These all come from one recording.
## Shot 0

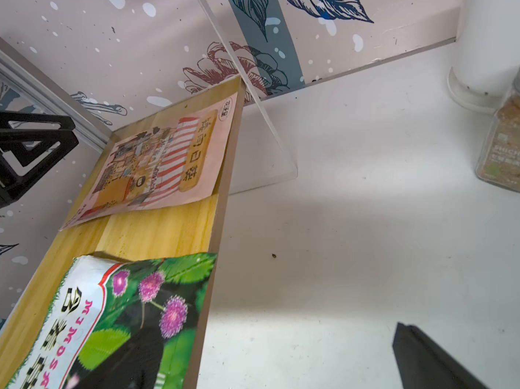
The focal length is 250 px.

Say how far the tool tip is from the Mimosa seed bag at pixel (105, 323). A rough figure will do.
124 mm
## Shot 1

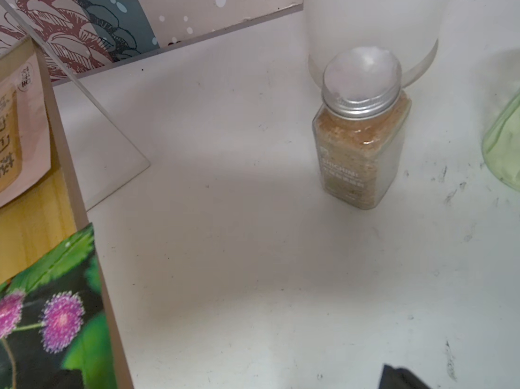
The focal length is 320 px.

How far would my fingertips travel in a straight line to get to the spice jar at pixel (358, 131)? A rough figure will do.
155 mm
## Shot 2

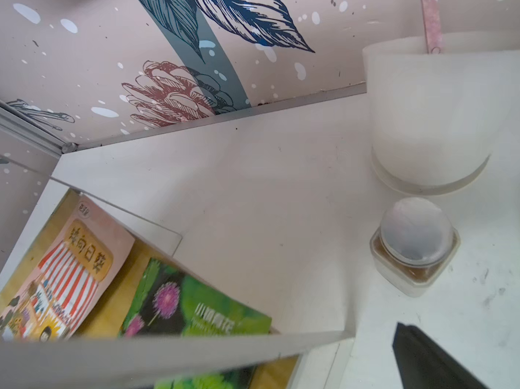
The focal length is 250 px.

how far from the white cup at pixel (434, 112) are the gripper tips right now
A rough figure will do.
163 mm
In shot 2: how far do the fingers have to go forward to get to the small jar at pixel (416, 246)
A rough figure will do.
67 mm
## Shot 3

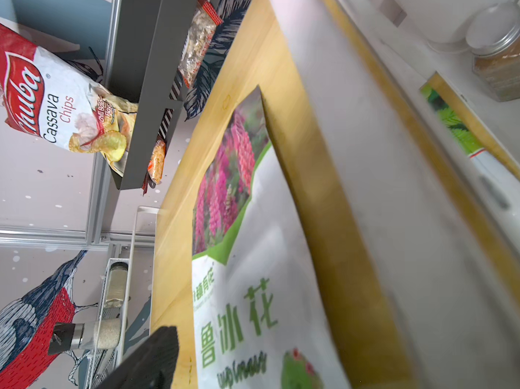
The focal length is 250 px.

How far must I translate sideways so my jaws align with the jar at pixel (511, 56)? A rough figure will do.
Right by 226 mm
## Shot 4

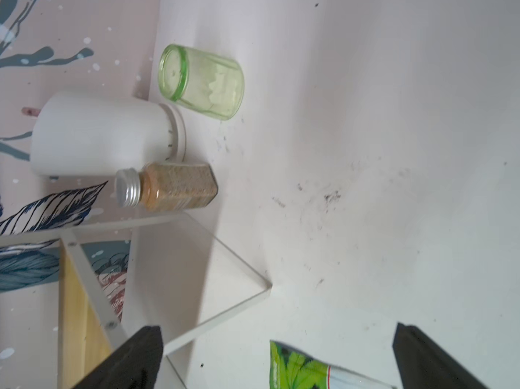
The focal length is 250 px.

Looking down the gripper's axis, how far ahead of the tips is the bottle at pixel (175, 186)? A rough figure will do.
214 mm
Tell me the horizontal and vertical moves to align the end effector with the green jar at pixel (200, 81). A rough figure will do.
Left by 86 mm, up by 73 mm
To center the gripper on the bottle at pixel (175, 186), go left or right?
Left
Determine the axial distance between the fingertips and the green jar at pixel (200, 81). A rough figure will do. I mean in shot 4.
236 mm
